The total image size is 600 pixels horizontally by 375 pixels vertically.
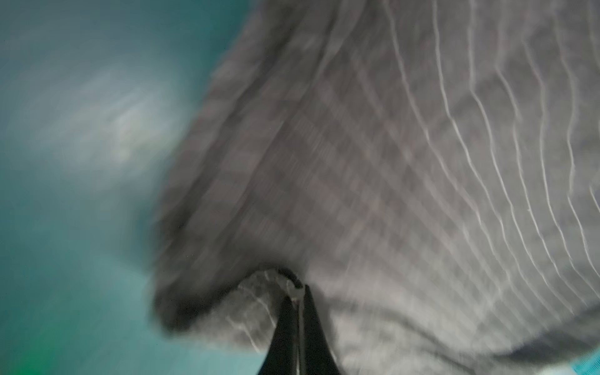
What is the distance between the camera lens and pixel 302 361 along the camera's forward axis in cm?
6.5

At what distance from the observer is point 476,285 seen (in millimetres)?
167

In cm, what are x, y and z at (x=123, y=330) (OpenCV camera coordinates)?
(-7.3, 5.8, 8.8)

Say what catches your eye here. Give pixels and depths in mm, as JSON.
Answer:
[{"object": "striped cloth", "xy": [390, 162], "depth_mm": 97}]

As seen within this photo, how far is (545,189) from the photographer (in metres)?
0.14

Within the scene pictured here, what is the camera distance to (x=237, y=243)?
91 millimetres

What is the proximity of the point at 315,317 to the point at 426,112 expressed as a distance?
0.293ft

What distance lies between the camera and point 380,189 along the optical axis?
10.2 centimetres

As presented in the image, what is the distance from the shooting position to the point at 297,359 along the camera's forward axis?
6.9cm

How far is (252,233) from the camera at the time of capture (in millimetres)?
91

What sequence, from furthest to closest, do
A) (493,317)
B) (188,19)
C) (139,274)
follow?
(493,317) → (139,274) → (188,19)

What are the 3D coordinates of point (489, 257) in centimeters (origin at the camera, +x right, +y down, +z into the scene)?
(14.2, 5.2, 15.5)

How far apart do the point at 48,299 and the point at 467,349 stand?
313 millimetres

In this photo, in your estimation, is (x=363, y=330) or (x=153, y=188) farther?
(x=363, y=330)

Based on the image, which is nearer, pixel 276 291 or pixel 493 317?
pixel 276 291

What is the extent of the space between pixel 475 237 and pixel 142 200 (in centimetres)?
18.7

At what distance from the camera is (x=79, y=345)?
0.08 m

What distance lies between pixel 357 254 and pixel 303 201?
4.6 centimetres
